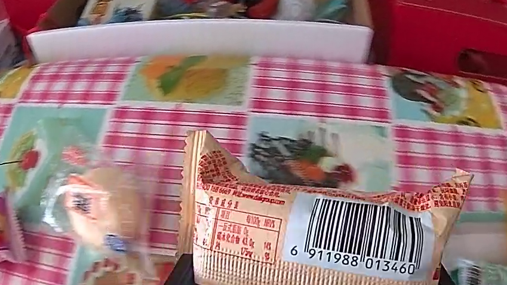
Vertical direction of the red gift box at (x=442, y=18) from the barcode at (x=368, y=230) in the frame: up
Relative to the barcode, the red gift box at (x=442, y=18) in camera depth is farther.
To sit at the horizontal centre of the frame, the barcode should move left.
